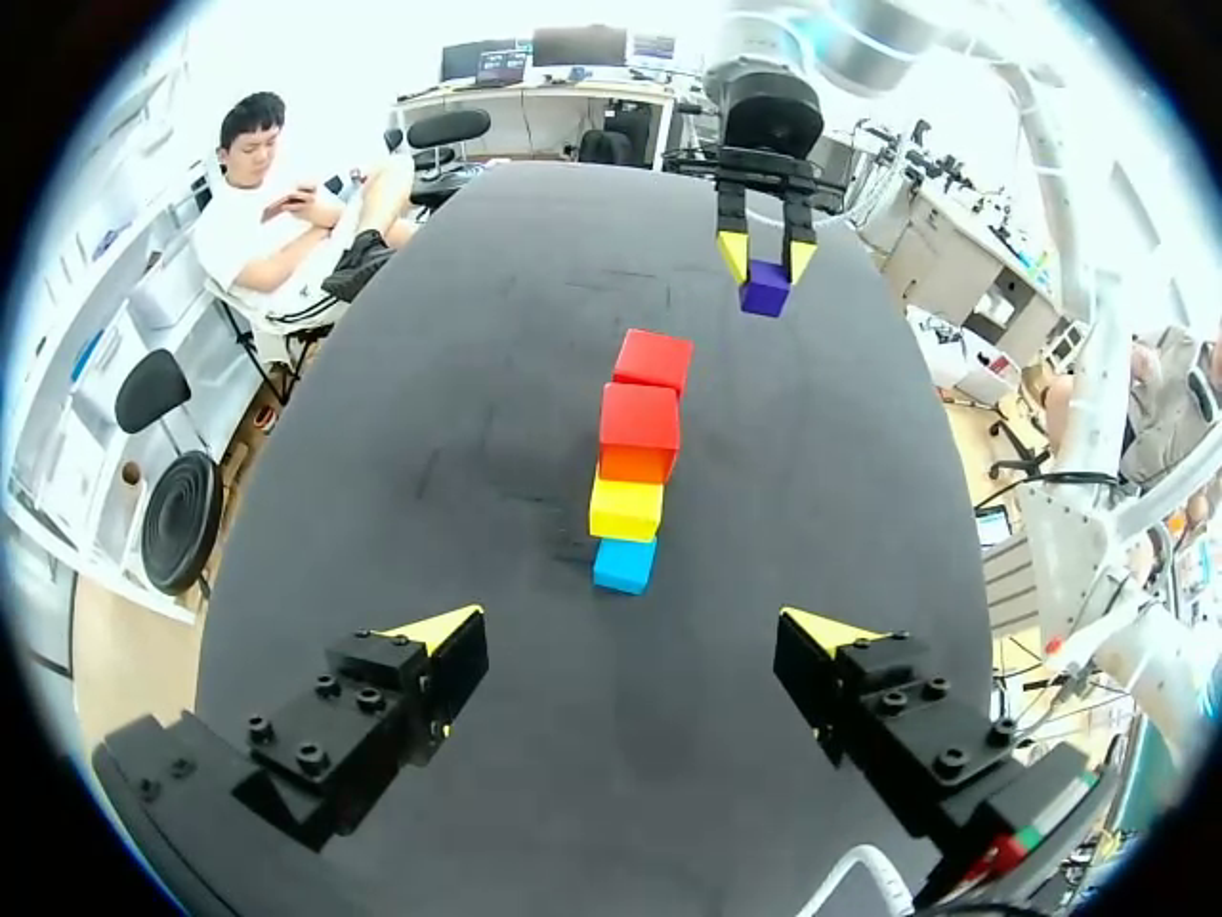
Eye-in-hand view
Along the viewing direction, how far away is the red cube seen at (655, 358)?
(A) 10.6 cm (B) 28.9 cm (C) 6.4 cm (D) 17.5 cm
D

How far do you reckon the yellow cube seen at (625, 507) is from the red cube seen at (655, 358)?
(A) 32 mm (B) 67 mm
B

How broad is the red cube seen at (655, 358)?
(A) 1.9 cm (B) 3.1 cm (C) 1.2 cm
B

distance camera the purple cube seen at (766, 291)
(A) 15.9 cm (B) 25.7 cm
B

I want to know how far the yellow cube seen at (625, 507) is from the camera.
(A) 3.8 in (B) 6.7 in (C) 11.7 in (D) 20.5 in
B

